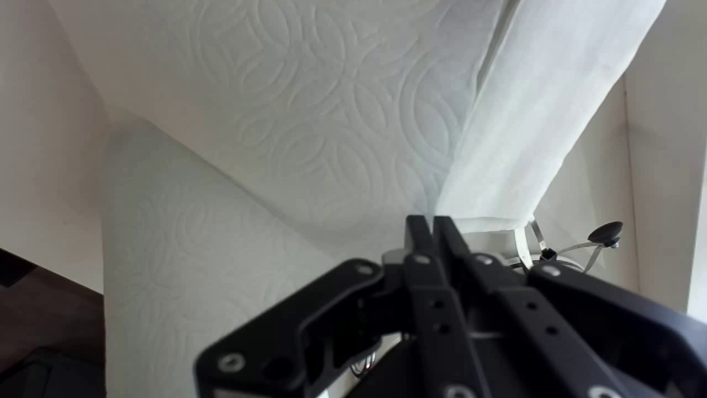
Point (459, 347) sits 81 mm from the camera.
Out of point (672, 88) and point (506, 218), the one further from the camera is point (672, 88).
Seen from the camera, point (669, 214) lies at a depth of 544 mm.
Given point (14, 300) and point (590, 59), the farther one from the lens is point (14, 300).
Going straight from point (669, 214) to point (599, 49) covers 480 mm.
